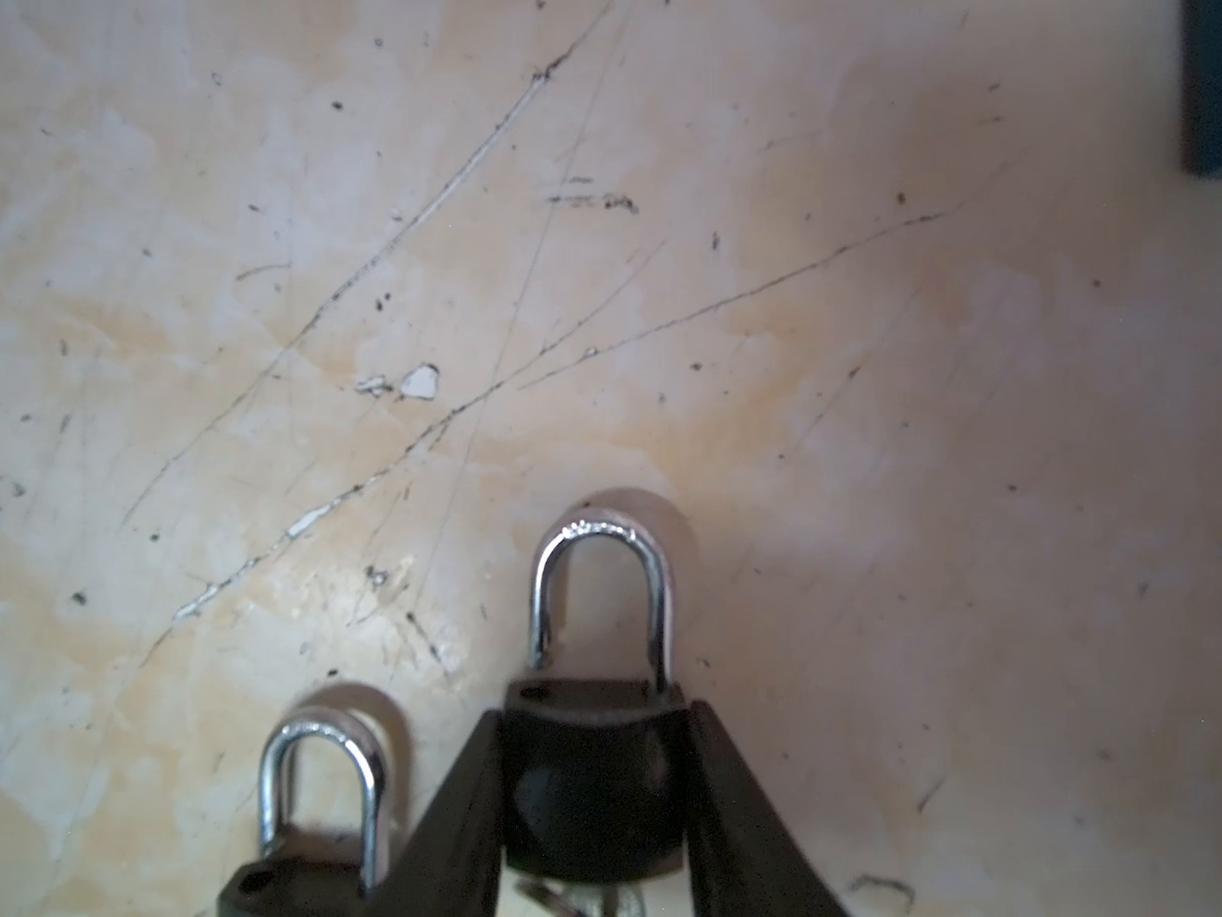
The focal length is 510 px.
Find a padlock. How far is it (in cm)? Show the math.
Position in the image: (592, 733)
Edges: (506, 694), (682, 696)
Apparent size = sqrt((682 - 506)**2 + (696 - 694)**2) = 176 px
Physical size ~ 3.1 cm
Distance = focal length * physical size / apparent size = 510 * 3.1 / 176 = 9.0 cm
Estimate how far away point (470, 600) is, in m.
0.098
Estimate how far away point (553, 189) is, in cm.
9.3
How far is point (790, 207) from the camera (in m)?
0.092
